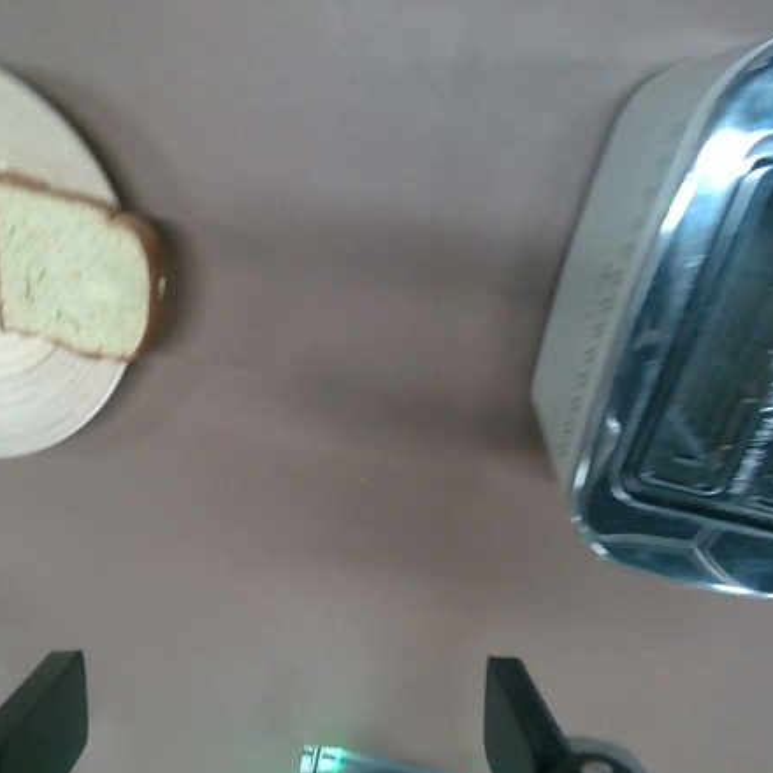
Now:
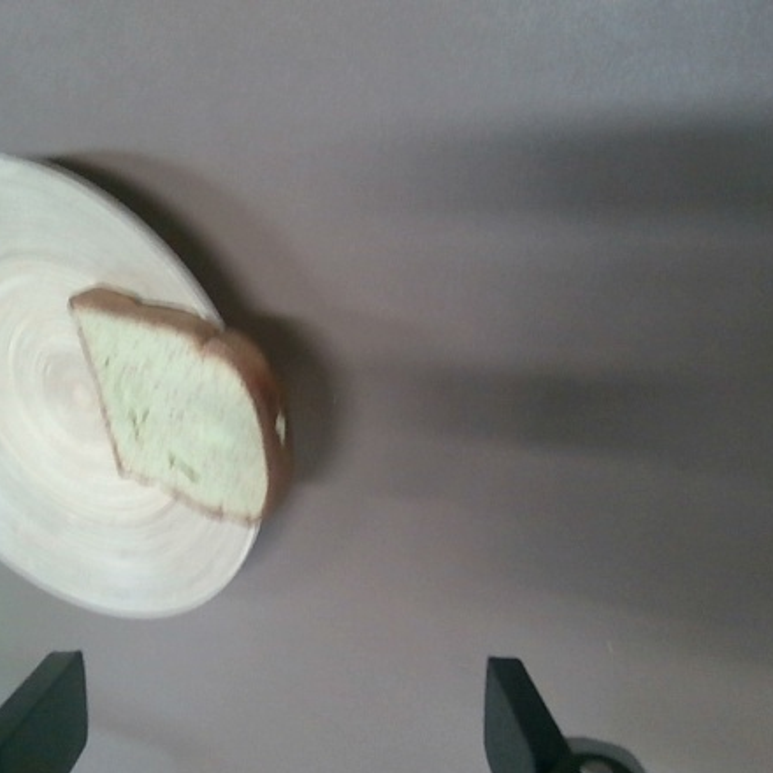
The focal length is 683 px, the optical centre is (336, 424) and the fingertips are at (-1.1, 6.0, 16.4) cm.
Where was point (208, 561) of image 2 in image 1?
[71, 405]
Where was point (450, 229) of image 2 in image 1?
[286, 173]
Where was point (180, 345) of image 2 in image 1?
[91, 217]
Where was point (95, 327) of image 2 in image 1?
[8, 200]
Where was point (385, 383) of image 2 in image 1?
[230, 276]
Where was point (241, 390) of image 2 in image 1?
[139, 253]
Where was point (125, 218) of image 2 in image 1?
[53, 117]
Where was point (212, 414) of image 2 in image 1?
[108, 273]
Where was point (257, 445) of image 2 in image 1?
[143, 295]
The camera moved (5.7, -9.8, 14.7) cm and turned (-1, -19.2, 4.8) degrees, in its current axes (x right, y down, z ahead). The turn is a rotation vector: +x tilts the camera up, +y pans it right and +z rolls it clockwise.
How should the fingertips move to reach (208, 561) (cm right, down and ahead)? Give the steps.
Match in image 1: (71, 405)
Lens distortion: small
Without the rotation = (71, 405) rotated by (1, 19.2, -4.8) degrees = (311, 406)
Disparity in y = 406 - 561 = -155 px
Pixels from centre = 406 - 424 = -18 px
Depth = (focal length * move down - pixels from centre * move ahead) / disparity = (683 * (-9.8) - (-18) * 14.7) / (-155) = (-6693.4 - (-264.6)) / (-155) = -6428.8 / (-155) = 41.5 cm
Right of the camera = (x - centre x) * depth / focal length = (208 - 336) * 41.5 / 683 = -7.8 cm
Down from the camera = (y - centre y) * depth / focal length = (561 - 424) * 41.5 / 683 = 8.3 cm
Offset = (right, down, depth) - fingertips = (-7.8, 8.3, 41.5) - (-1.1, 6.0, 16.4) = (-6.7, 2.3, 25.1) cm
Between the fingers? no
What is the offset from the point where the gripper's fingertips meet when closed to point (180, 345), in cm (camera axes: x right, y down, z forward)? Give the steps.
Match in image 1: (91, 217)
Lens distortion: small
Without the rotation = (91, 217) rotated by (1, 19.2, -4.8) degrees = (313, 228)
Disparity in x = 313 - 180 = 133 px
Pixels from centre = 313 - 336 = -23 px
Depth = (focal length * move right - pixels from centre * move ahead) / disparity = (683 * 5.7 - (-23) * 14.7) / 133 = (3893.1 - (-338.1)) / 133 = 4231.2 / 133 = 31.8 cm
Right of the camera = (x - centre x) * depth / focal length = (180 - 336) * 31.8 / 683 = -7.3 cm
Down from the camera = (y - centre y) * depth / focal length = (345 - 424) * 31.8 / 683 = -3.7 cm
Offset = (right, down, depth) - fingertips = (-7.3, -3.7, 31.8) - (-1.1, 6.0, 16.4) = (-6.2, -9.7, 15.4) cm
Between the fingers? no
